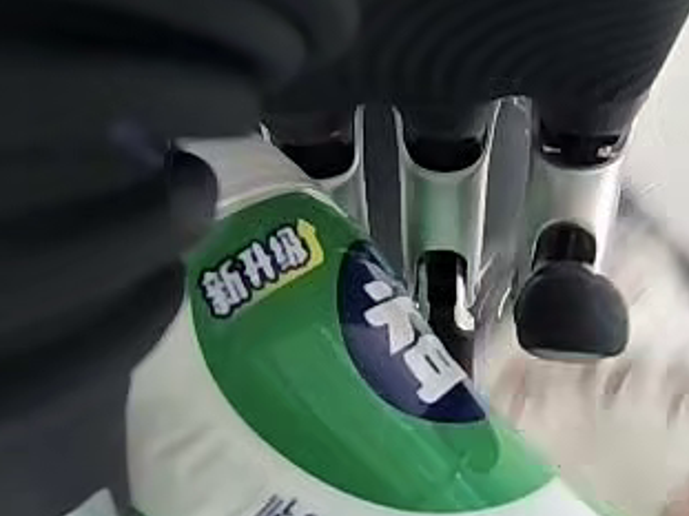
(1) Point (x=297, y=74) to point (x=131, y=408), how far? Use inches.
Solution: 1.7
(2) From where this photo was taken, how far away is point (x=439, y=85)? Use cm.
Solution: 8.1
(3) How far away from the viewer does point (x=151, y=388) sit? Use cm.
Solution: 8.6
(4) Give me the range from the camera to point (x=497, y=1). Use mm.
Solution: 67
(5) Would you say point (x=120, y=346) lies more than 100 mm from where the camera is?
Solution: No.
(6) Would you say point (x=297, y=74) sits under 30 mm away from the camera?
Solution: No.
